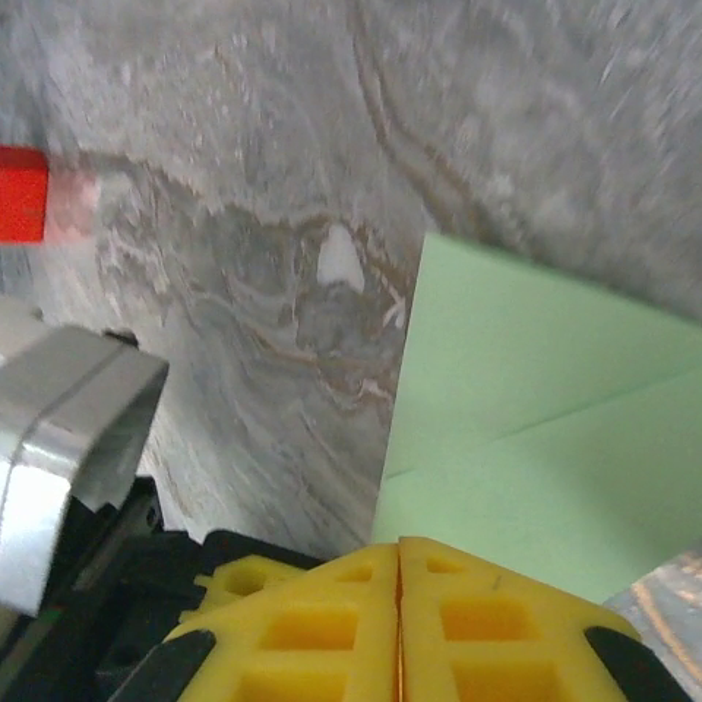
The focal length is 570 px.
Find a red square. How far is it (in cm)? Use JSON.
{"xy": [16, 201], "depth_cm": 38.0}
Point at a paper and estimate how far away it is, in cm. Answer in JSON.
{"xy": [582, 432], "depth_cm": 10.9}
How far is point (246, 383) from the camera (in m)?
0.209
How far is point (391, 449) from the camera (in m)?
0.152
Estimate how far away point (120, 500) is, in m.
0.161
